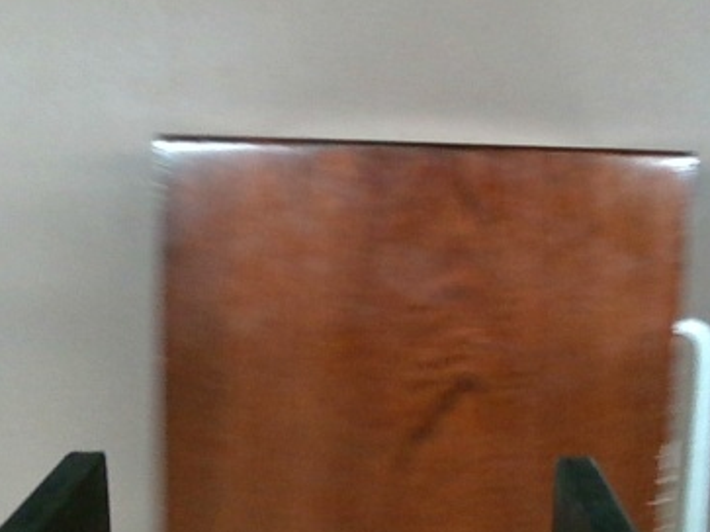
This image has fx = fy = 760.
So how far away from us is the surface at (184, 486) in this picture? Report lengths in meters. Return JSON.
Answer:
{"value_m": 0.404}
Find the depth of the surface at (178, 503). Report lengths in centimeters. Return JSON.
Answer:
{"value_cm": 40.6}
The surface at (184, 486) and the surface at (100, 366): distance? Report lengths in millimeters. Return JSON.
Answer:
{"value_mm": 255}
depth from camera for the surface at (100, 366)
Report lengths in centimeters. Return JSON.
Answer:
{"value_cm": 62.8}
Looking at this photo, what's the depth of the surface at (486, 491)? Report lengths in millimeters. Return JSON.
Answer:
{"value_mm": 384}
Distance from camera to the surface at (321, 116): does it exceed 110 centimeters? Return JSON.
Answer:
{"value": false}
